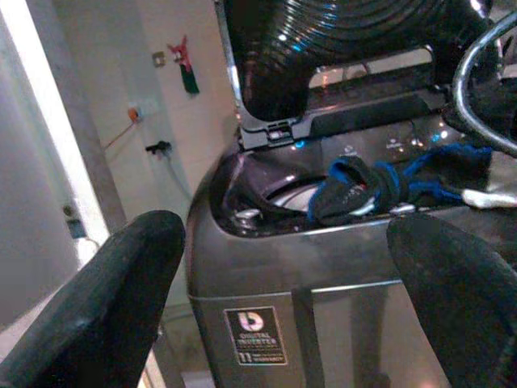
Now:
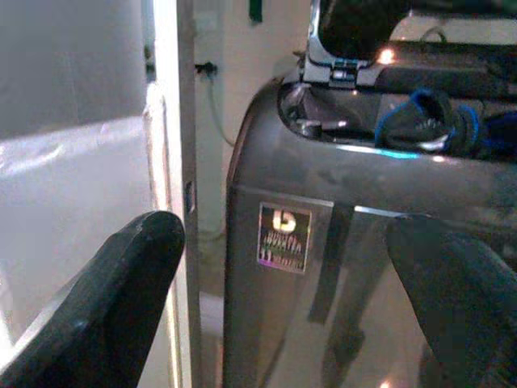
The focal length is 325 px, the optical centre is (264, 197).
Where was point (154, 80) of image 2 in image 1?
[84, 235]
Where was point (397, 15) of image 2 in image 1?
[308, 73]
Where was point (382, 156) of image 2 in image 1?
[320, 235]
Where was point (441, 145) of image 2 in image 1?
[371, 206]
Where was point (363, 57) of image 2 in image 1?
[292, 115]
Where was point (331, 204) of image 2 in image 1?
[288, 293]
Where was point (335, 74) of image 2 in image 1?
[272, 136]
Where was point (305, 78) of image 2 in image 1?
[246, 147]
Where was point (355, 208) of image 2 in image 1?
[312, 291]
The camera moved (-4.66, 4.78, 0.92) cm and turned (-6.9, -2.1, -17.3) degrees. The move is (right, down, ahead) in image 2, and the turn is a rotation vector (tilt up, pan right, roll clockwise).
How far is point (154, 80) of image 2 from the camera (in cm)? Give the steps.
Same point in image 1: (84, 235)
Lens distortion: small
With the camera's turn undone = (84, 235) rotated by (6.9, 2.1, 17.3) degrees = (101, 143)
Disparity in y = 143 − 80 = 63 px
Pixels from centre = 143 − 197 = -54 px
Depth = (focal length × move down − pixels from centre × move ahead) ÷ disparity = (325 × 4.78 − (-54) × 0.92) ÷ 63 = (1553.5 − (-49.68)) ÷ 63 = 1603.18 ÷ 63 = 25.4 cm
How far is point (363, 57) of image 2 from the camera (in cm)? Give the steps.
Same point in image 1: (292, 115)
Lens distortion: small
With the camera's turn undone = (292, 115) rotated by (6.9, 2.1, 17.3) degrees = (335, 87)
Disparity in y = 87 − 57 = 30 px
Pixels from centre = 87 − 197 = -110 px
Depth = (focal length × move down − pixels from centre × move ahead) ÷ disparity = (325 × 4.78 − (-110) × 0.92) ÷ 30 = (1553.5 − (-101.2)) ÷ 30 = 1654.7 ÷ 30 = 55.2 cm
